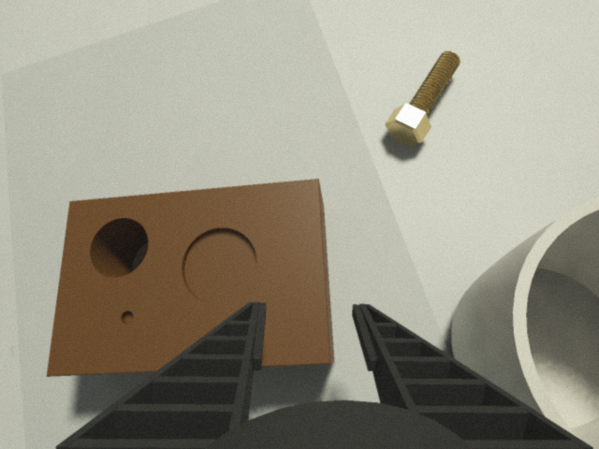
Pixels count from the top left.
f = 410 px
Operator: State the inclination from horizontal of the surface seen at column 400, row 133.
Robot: 90 degrees.
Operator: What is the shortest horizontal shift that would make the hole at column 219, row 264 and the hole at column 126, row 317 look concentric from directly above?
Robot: 0.044 m.
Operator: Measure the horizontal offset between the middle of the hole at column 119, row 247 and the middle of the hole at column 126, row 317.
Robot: 0.031 m.
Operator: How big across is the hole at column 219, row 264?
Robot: 0.033 m.
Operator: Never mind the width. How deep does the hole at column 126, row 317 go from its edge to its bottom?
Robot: 0.003 m.
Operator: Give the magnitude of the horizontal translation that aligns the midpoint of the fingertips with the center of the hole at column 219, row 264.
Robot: 0.045 m.
